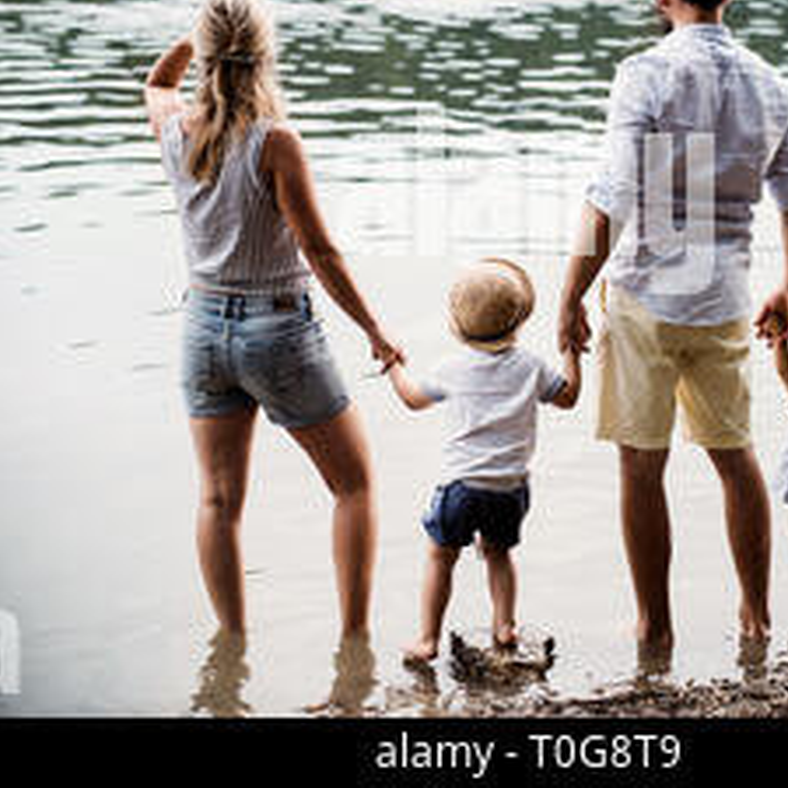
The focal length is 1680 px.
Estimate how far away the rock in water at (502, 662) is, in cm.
525.8
